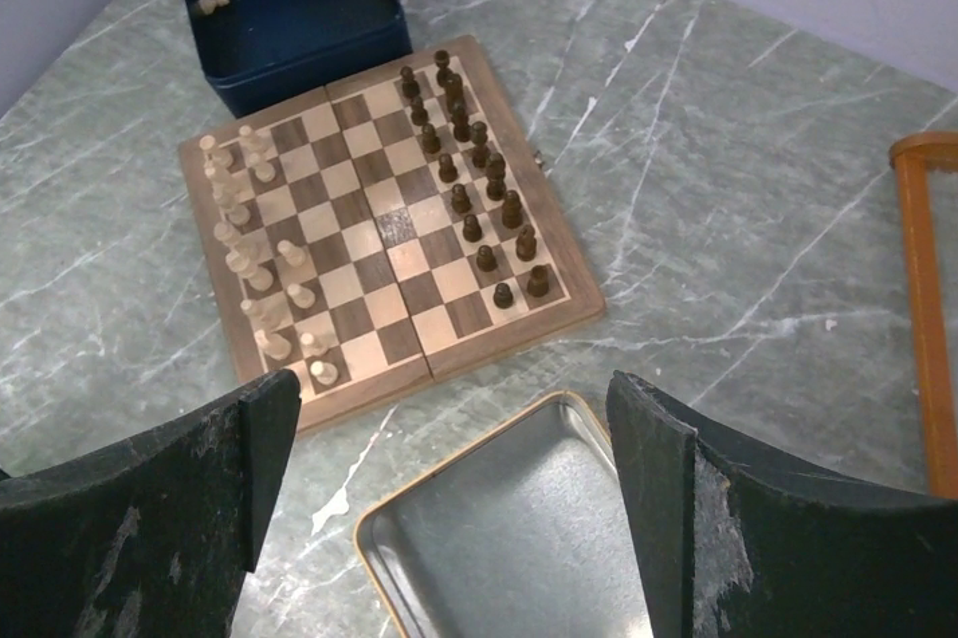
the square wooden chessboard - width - 28.7 centimeters
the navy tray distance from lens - 57.6 centimeters
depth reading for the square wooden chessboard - 45.5 centimeters
